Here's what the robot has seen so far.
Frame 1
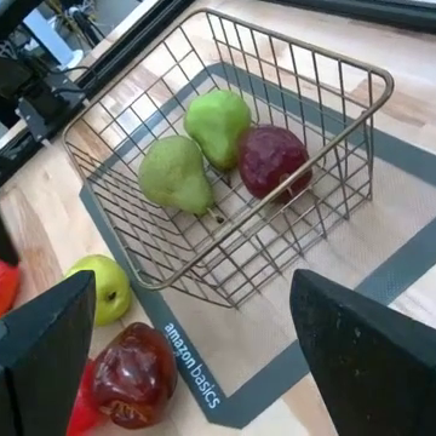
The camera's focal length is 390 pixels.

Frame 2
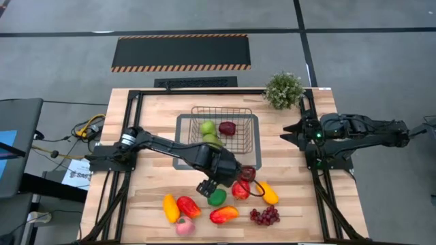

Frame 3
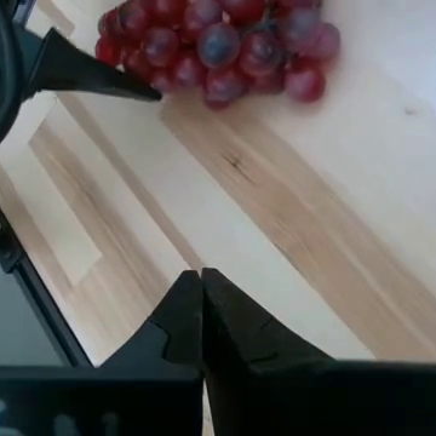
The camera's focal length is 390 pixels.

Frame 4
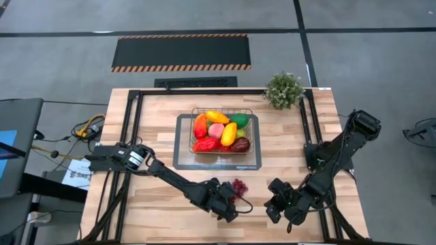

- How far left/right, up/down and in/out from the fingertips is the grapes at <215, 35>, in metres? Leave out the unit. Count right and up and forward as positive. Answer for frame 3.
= 0.014, 0.074, 0.109
